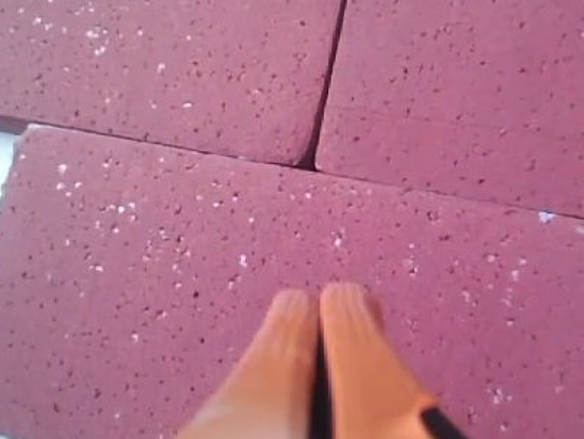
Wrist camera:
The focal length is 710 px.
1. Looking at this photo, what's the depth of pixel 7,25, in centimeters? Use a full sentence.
Pixel 7,25 sits 31.2 centimeters from the camera.
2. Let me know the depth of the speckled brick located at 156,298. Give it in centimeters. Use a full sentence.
The speckled brick located at 156,298 lies at roughly 27.9 centimeters from the camera.
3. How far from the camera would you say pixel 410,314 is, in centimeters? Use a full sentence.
Along the camera's viewing axis, pixel 410,314 is 25.5 centimeters out.
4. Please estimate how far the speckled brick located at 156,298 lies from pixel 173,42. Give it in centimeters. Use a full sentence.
The direct distance between the speckled brick located at 156,298 and pixel 173,42 works out to 10.3 centimeters.
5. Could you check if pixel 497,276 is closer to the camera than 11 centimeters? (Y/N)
N
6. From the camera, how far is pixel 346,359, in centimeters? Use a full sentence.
The camera's distance to pixel 346,359 comes out to 9.3 centimeters.
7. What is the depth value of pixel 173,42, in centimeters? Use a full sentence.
In camera coordinates, pixel 173,42 has a depth of 29.3 centimeters.
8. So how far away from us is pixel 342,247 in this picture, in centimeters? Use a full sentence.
Pixel 342,247 is at a depth of 26.4 centimeters.
